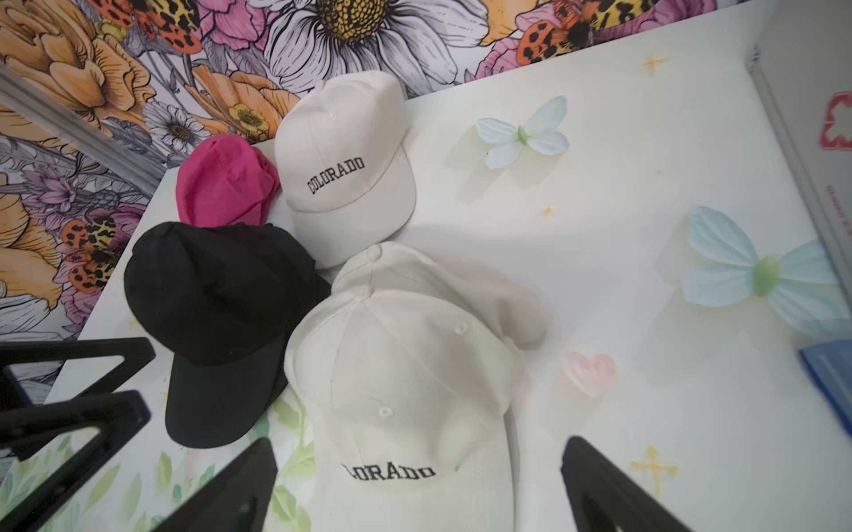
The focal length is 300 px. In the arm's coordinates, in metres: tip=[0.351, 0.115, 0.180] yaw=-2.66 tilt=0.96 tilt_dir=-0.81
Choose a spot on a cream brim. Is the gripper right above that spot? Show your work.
Cream brim: at (335, 233)
Going straight down, the gripper lands at: (487, 438)
Gap right in the picture ≈ -0.181 m
Gap up in the picture ≈ 0.217 m
Picture right, in the arm's axes = (cos(yaw), sin(yaw)) = (cos(-2.66), sin(-2.66)) = (-0.886, -0.463)
Picture up, in the arm's axes = (-sin(yaw), cos(yaw)) = (0.463, -0.886)
Move = gap right * picture right + gap up * picture up = -0.181 * (-0.886, -0.463) + 0.217 * (0.463, -0.886) = (0.261, -0.108) m
New position = tip + move = (0.351, 0.115) + (0.261, -0.108) = (0.612, 0.007) m
Distance to move = sqrt(0.261^2 + (-0.108)^2) = 0.282 m
Lined up (within 0.02 m)? 0.282 >= 0.02, so no
